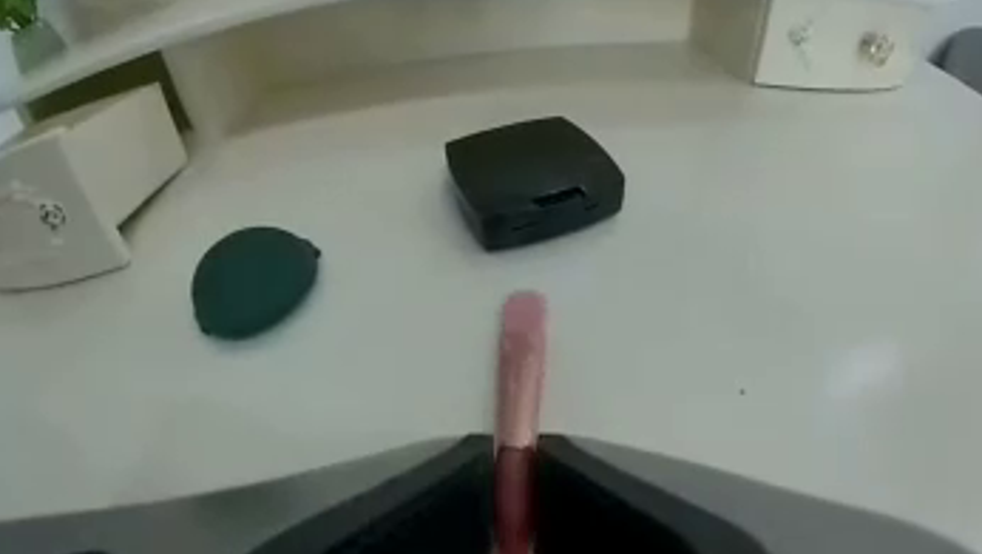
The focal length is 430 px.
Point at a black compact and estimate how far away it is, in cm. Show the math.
Position in the image: (537, 177)
Endpoints: (457, 200), (614, 161)
Size in pixels = √((614 - 457)² + (200 - 161)²) = 162 px
True size ≈ 6.7 cm
Distance = focal length · true size / size in pixels = 430 · 6.7 / 162 = 17.8 cm
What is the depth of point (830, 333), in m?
0.13
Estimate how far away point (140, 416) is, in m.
0.12
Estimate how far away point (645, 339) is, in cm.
13.7
